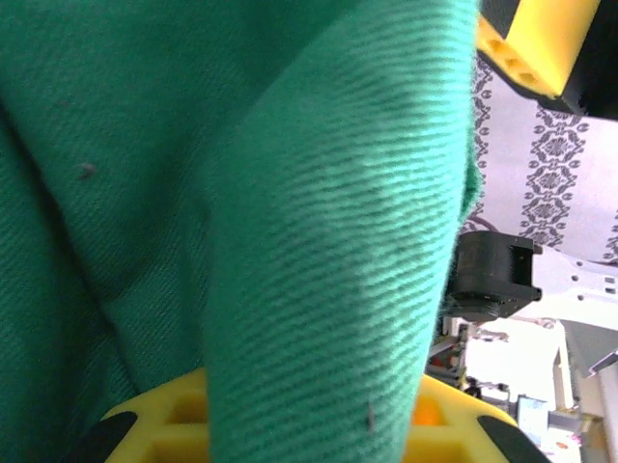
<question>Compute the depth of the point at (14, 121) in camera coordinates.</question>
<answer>3.4 inches</answer>
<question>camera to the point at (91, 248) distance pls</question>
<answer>3.8 inches</answer>
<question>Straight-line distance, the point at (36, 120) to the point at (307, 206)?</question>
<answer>2.9 inches</answer>
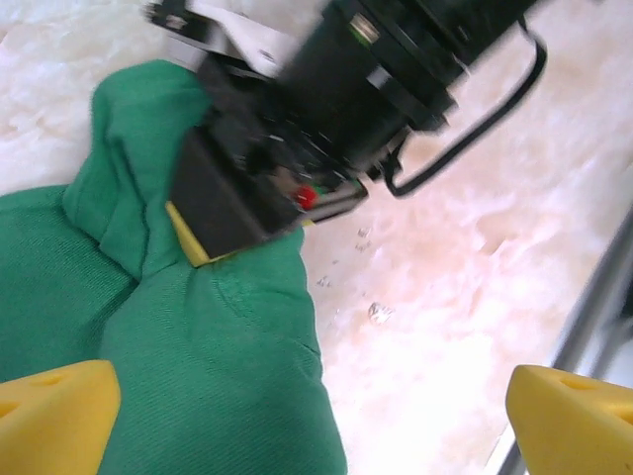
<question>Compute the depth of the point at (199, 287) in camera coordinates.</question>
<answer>6.9 inches</answer>
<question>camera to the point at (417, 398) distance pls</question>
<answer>9.2 inches</answer>
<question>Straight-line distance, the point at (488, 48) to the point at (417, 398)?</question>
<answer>7.5 inches</answer>
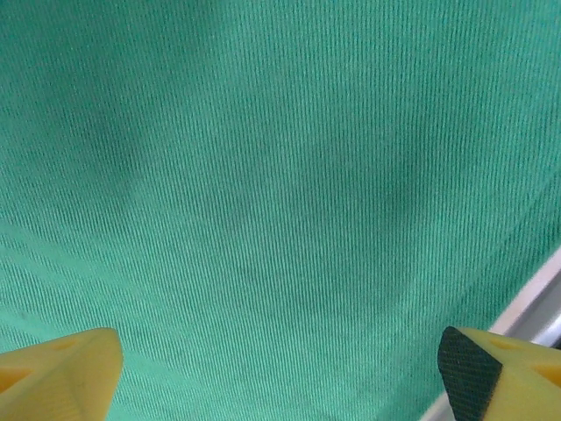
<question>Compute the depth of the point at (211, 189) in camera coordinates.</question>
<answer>4.9 inches</answer>
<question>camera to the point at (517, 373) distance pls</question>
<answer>2.6 inches</answer>
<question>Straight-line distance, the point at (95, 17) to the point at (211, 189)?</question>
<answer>2.5 inches</answer>
